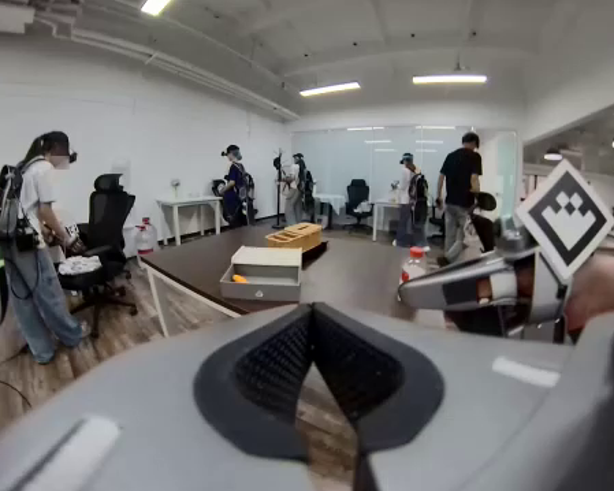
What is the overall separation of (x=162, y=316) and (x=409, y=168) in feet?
11.25

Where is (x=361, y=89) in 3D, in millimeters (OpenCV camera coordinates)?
(1203, -3289, 3534)

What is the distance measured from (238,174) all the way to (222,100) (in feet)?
6.16

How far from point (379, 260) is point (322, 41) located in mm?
3937

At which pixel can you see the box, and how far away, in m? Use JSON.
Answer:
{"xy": [265, 272], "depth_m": 0.724}

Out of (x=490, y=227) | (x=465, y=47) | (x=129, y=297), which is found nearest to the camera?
(x=490, y=227)

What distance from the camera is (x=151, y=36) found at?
1454 millimetres

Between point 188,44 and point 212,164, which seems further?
point 212,164

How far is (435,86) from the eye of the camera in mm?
2855

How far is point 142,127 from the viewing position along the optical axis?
2.15 metres

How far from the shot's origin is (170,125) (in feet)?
8.10

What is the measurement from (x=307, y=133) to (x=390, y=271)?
4.57m

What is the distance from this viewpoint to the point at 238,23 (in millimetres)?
2000

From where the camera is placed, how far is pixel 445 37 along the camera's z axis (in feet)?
6.16

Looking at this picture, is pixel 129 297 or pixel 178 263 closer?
pixel 178 263

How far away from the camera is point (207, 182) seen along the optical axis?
3306mm

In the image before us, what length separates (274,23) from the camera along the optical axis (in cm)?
206.9

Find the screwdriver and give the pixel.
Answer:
(237, 278)

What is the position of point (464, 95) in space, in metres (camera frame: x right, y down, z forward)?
(3.040, -2.694, 2.662)
